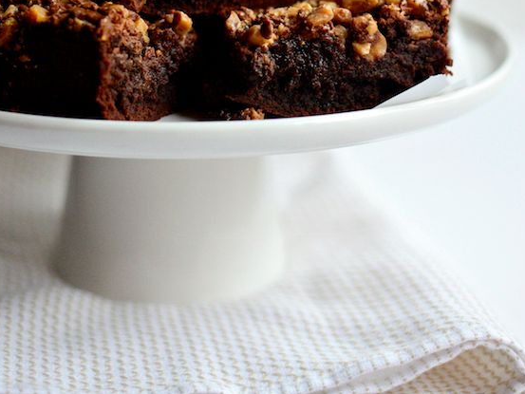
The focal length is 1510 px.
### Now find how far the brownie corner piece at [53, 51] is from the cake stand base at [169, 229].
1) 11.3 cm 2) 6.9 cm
2) 6.9 cm

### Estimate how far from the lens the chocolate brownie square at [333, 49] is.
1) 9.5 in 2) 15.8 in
2) 15.8 in

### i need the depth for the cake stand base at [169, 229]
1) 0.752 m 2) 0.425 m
2) 0.425 m

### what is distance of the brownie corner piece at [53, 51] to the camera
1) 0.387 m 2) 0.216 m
1) 0.387 m

